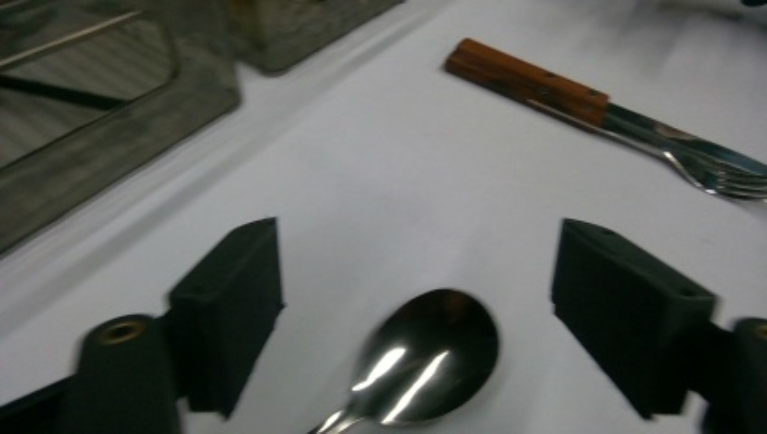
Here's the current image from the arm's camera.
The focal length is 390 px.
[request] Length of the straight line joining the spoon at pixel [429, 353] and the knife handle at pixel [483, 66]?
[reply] roughly 18.3 cm
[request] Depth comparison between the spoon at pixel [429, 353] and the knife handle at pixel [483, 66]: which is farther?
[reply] the knife handle
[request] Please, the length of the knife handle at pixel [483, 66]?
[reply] roughly 9.5 cm
